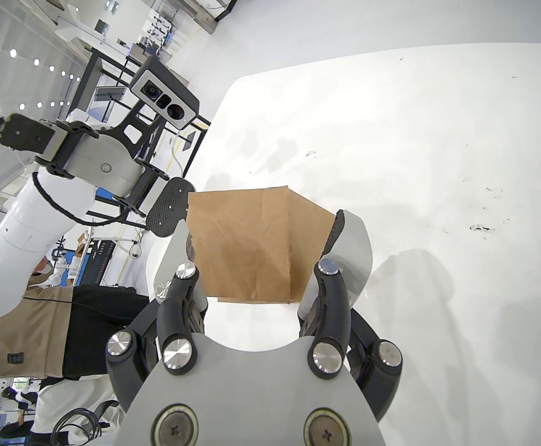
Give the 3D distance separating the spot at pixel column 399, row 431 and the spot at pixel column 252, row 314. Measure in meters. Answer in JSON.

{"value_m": 0.168}

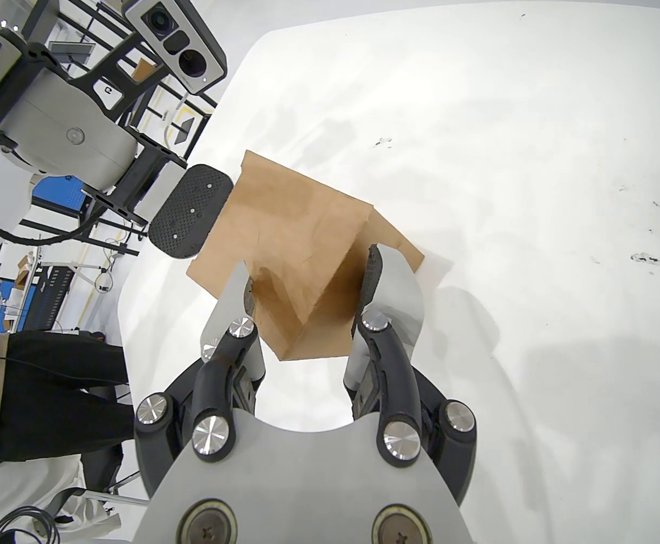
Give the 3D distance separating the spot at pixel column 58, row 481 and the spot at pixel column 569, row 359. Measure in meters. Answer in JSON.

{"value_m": 1.733}

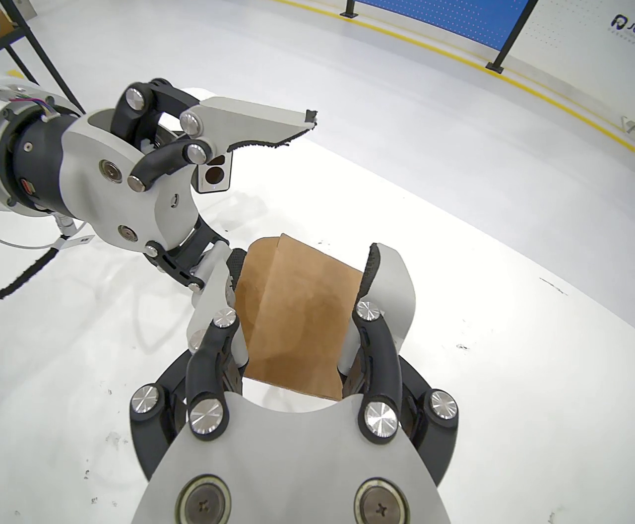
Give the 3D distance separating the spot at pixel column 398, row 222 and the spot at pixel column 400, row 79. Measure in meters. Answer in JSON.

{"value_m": 1.785}

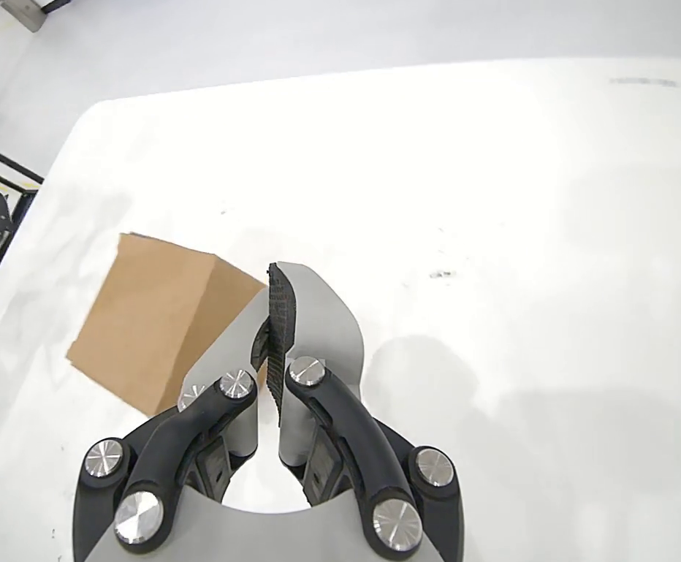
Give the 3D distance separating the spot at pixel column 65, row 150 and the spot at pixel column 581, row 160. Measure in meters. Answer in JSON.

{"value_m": 0.585}

